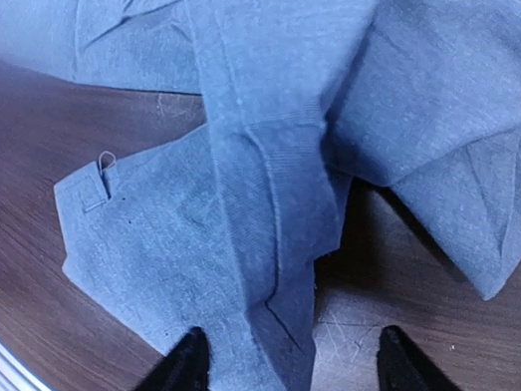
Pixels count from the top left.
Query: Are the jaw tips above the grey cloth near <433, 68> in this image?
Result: no
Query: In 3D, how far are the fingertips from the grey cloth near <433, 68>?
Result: 107 mm
